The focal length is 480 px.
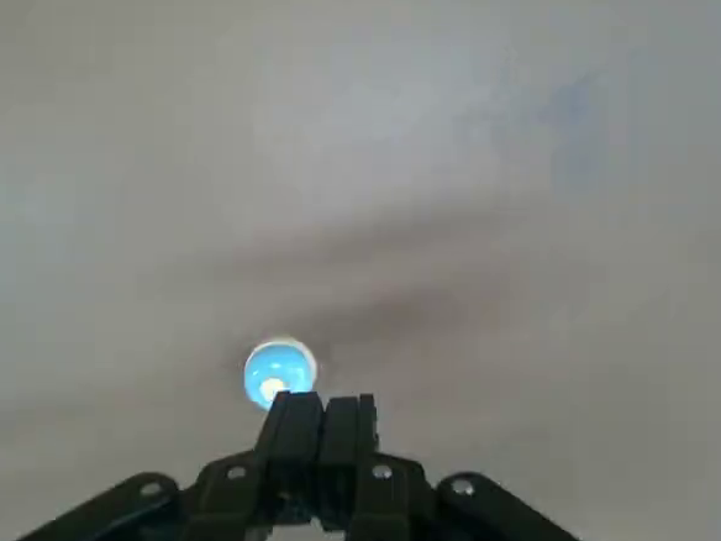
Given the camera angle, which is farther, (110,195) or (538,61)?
(110,195)

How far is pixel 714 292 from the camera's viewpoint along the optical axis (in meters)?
0.42

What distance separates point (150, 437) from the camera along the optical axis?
45.5cm

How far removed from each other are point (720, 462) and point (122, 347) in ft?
1.88

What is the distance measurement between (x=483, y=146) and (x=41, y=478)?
0.53 metres

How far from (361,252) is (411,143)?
0.329 ft

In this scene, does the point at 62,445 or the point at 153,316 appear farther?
the point at 62,445

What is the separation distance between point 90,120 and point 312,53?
0.19m

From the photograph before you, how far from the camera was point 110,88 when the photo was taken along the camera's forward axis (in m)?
0.39

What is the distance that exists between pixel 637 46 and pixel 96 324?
51.6 cm

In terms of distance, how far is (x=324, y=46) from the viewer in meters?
0.38

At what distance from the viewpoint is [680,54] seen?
0.38m

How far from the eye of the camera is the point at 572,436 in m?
0.45

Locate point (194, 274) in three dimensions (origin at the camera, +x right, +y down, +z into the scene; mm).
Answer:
(-147, 4, 420)

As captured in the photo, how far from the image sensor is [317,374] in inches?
17.29

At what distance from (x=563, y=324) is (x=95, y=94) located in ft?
1.46

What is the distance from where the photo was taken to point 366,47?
379mm

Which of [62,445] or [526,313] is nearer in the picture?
[526,313]

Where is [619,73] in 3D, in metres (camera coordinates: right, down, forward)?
(0.207, -0.158, 0.380)

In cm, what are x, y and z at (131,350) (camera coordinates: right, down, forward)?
(-21.1, 7.3, 43.6)

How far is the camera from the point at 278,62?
382 millimetres
